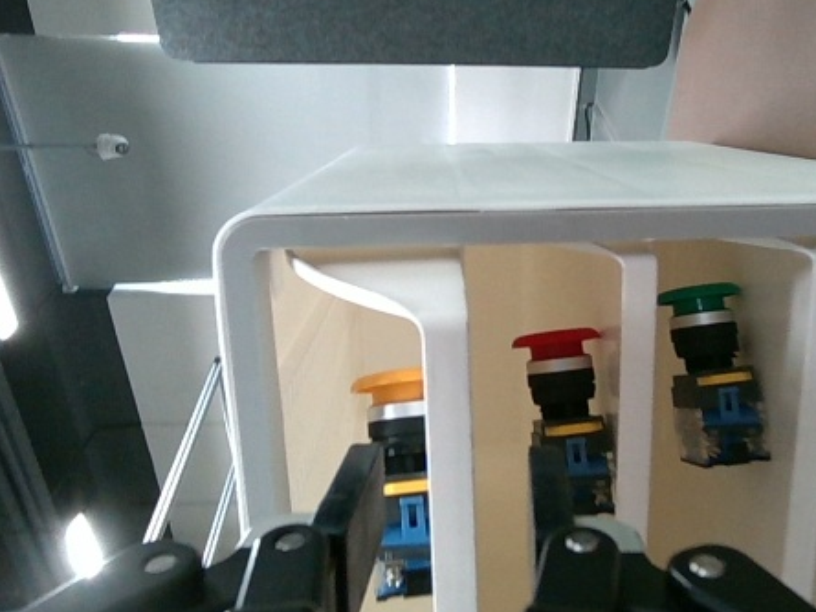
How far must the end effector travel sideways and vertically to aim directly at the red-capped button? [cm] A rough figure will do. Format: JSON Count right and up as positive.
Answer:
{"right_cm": 4, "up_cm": 1}
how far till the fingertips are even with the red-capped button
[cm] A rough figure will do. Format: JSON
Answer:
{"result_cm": 14}
